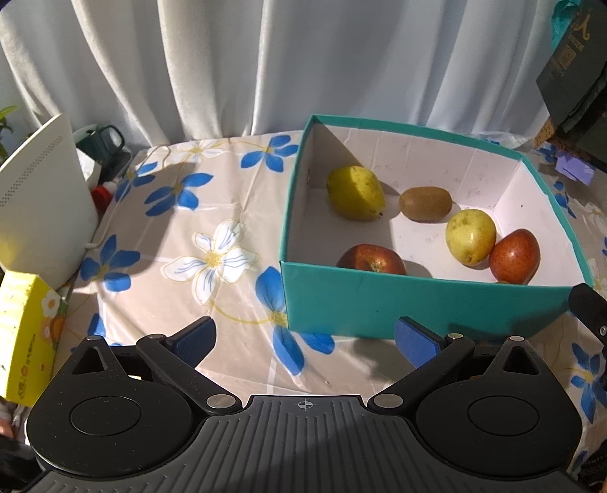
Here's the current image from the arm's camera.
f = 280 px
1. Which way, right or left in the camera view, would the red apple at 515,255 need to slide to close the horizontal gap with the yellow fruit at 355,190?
Left
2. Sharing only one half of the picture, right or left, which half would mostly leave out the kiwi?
Left
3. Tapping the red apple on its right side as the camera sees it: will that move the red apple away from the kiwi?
No
